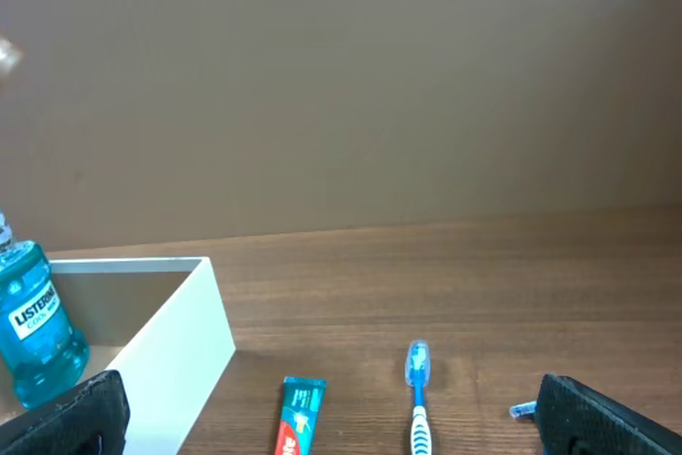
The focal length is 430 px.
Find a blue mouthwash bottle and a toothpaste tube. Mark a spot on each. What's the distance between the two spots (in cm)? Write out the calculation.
Blue mouthwash bottle: at (5, 289), depth ≈ 31.7 cm
Toothpaste tube: at (304, 389), depth ≈ 33.6 cm
Difference in the image plane ≈ 23.6 cm
Depth difference = 33.6 - 31.7 = 1.9 cm
Distance = sqrt(difference in the image plane^2 + depth difference^2) = sqrt(23.6^2 + 1.9^2) = 23.7 cm
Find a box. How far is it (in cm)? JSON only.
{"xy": [143, 303], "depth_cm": 38.6}
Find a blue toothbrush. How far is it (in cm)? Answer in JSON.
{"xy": [418, 367], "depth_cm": 33.2}
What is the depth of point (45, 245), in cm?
68.8
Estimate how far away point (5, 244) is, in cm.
32.6
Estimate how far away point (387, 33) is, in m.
0.509
